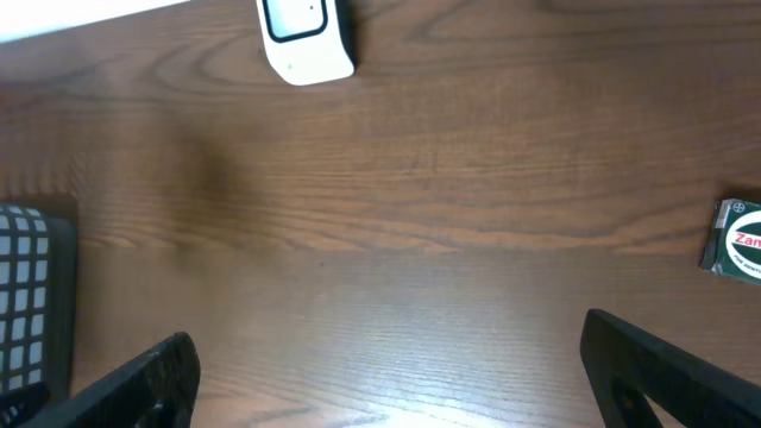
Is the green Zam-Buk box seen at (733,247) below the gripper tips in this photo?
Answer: No
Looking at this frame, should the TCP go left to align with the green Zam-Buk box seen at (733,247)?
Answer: No
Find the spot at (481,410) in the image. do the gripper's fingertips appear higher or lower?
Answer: Higher
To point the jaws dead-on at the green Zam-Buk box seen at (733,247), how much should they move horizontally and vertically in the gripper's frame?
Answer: Right 289 mm; down 84 mm
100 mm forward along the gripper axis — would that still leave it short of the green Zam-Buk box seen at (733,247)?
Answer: Yes
